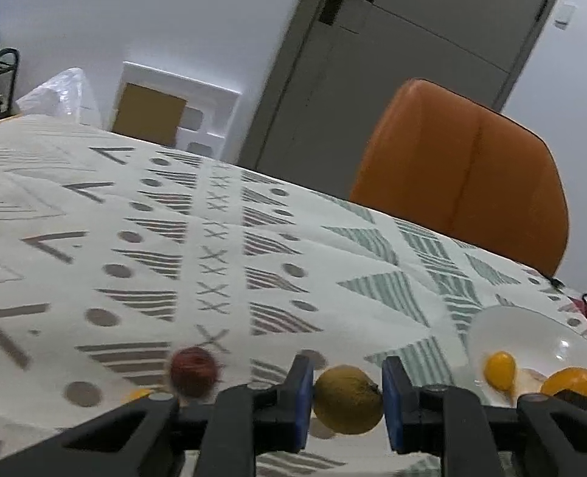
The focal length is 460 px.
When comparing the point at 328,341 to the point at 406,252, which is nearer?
the point at 328,341

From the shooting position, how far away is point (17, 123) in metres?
0.406

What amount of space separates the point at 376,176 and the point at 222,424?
615mm

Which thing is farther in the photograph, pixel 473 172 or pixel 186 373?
pixel 473 172

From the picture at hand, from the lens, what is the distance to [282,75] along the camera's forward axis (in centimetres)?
156.9

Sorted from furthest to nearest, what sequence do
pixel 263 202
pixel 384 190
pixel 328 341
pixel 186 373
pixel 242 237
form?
pixel 384 190
pixel 263 202
pixel 242 237
pixel 328 341
pixel 186 373

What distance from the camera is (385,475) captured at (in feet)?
0.681

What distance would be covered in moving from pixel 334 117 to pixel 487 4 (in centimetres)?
74.5

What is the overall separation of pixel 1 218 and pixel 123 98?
140.1cm

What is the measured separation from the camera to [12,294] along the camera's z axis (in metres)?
0.218

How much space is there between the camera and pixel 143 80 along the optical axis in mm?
1515

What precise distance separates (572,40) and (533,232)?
996 mm

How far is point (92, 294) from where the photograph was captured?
24.3cm

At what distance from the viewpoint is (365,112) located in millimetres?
1644

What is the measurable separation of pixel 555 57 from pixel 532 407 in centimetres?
169.8

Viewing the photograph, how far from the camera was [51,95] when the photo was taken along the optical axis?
133.4 centimetres

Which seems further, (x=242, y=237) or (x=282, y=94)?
(x=282, y=94)

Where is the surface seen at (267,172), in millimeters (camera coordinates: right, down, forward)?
(-101, -255, 1744)

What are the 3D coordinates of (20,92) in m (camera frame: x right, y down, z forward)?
(-1.115, -0.588, 1.516)

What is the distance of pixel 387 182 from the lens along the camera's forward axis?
0.680 metres

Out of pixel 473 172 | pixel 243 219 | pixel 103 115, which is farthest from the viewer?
pixel 103 115

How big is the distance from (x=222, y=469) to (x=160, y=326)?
18.5 centimetres

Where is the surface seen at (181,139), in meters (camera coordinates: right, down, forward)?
(-0.421, -0.367, 1.629)
